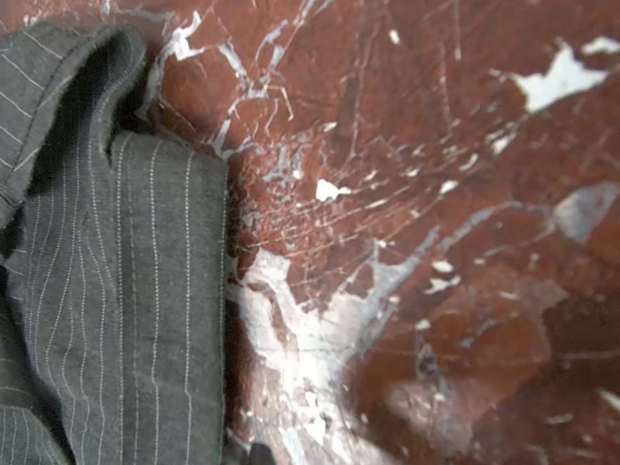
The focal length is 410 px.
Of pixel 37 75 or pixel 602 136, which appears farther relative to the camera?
pixel 37 75

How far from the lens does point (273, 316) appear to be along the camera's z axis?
119mm

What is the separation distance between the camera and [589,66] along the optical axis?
82 mm

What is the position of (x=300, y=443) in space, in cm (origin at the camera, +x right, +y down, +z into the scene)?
(-0.4, 5.5, 11.7)

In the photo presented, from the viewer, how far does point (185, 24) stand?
131 millimetres

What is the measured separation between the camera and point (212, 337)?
0.12 m

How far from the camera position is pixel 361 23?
10.2cm

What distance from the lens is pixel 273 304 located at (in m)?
0.12

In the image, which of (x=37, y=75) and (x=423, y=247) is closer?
(x=423, y=247)

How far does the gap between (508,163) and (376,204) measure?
28 millimetres

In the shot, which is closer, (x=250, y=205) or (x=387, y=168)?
(x=387, y=168)

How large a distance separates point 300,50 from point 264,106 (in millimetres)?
17

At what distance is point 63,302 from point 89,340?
0.02m

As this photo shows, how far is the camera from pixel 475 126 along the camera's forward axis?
0.299 ft

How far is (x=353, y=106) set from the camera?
0.10 meters

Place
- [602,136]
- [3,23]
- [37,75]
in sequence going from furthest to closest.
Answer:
[3,23]
[37,75]
[602,136]

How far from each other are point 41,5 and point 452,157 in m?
0.20

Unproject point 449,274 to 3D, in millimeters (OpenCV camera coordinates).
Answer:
(29, 8, 95)

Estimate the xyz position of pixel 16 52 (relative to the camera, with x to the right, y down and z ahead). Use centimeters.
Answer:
(-11.4, -6.5, 14.2)

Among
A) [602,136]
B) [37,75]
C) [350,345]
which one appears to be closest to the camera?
[602,136]

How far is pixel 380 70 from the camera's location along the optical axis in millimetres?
100

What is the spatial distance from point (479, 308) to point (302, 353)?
0.05 metres

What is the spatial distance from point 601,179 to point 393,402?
6.0 centimetres
